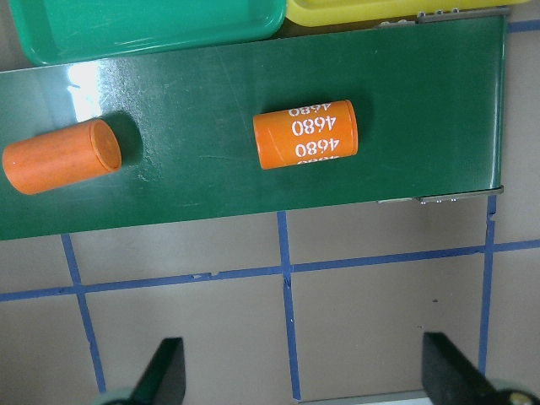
Q1. What's the distance from my viewpoint to point (x=163, y=110)?
(A) 34.4 cm (B) 68.0 cm (C) 134.4 cm
A1. A

Q2. Compute the depth of point (x=485, y=336) in camera coordinates.
(A) 49.2 cm (B) 17.8 cm (C) 29.6 cm
A2. A

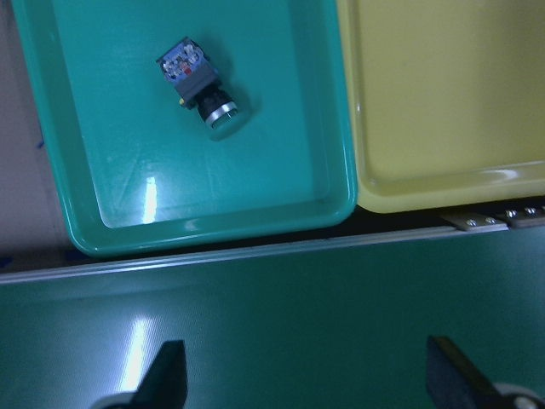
Q3. What's the distance from my viewpoint to point (x=33, y=60)?
(A) 19.2 cm (B) 31.3 cm
A3. B

Q4. Compute the depth of point (x=263, y=84) in camera coordinates.
(A) 50.2 cm (B) 33.5 cm
A4. B

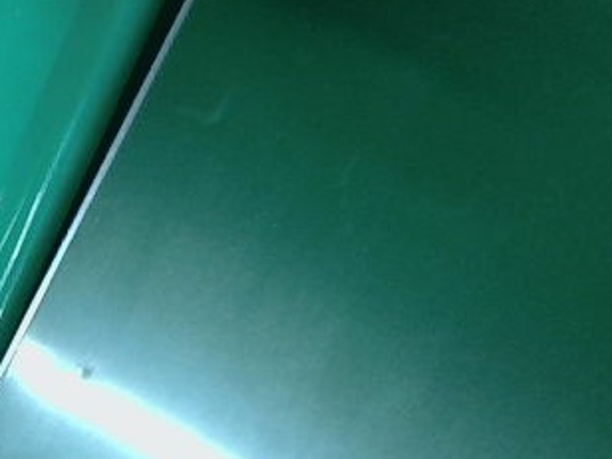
Q5. What's the distance from my viewpoint to point (x=382, y=179)?
(A) 22.4 cm (B) 12.6 cm (C) 40.1 cm (D) 7.0 cm
A5. A

Q6. Compute the depth of point (x=362, y=94) in camera coordinates.
(A) 21.9 cm (B) 32.6 cm
A6. A

